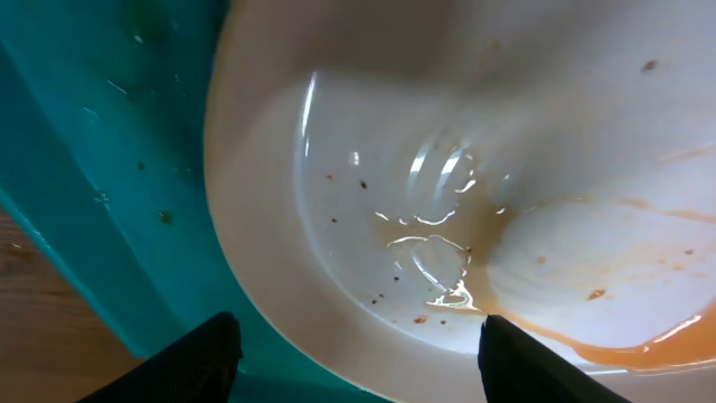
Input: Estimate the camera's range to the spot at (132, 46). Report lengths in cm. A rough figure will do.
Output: ~8 centimeters
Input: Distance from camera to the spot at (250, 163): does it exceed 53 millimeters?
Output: Yes
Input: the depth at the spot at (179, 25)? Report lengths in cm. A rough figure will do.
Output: ~7 centimeters
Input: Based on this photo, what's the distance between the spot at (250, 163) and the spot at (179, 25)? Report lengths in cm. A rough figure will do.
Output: ~3 centimeters
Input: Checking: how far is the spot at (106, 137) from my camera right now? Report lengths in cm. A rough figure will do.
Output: ~10 centimeters
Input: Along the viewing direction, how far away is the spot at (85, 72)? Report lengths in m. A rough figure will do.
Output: ~0.08 meters
